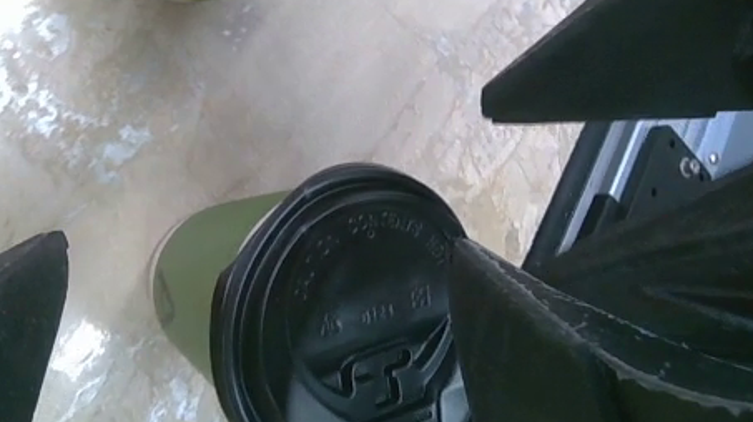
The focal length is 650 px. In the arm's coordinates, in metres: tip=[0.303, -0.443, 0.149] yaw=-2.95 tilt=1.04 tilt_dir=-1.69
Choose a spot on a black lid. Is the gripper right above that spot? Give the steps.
Black lid: at (336, 374)
Spot straight below the gripper: (118, 237)
Offset right in the picture ≈ 0.032 m
Offset up in the picture ≈ -0.034 m
Picture right, in the arm's axes = (cos(yaw), sin(yaw)) = (cos(-2.95), sin(-2.95)) = (-0.982, -0.190)
Picture up, in the arm's axes = (-sin(yaw), cos(yaw)) = (0.190, -0.982)
Move = offset right · picture right + offset up · picture up = 0.032 · (-0.982, -0.190) + (-0.034) · (0.190, -0.982) = (-0.038, 0.027) m
New position = tip + move = (0.303, -0.443) + (-0.038, 0.027) = (0.265, -0.416) m
Distance to move = √((-0.038)² + 0.027²) = 0.047 m
Lined up (within 0.02 m)? 0.047 ≥ 0.02, so no
